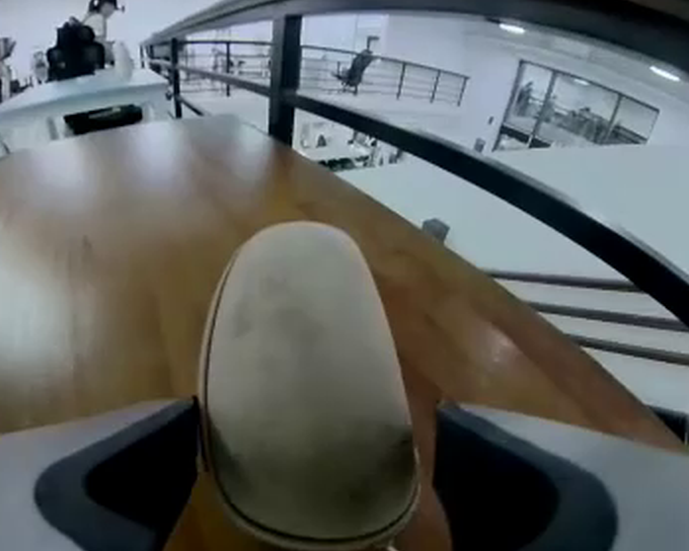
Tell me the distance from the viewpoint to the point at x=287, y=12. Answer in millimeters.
447 mm
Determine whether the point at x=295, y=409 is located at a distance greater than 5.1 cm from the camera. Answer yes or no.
yes
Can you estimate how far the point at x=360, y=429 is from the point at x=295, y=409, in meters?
0.024 m
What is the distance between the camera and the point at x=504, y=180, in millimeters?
294 mm
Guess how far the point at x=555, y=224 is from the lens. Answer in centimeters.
26.5 cm
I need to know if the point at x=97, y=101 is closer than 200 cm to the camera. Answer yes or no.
yes
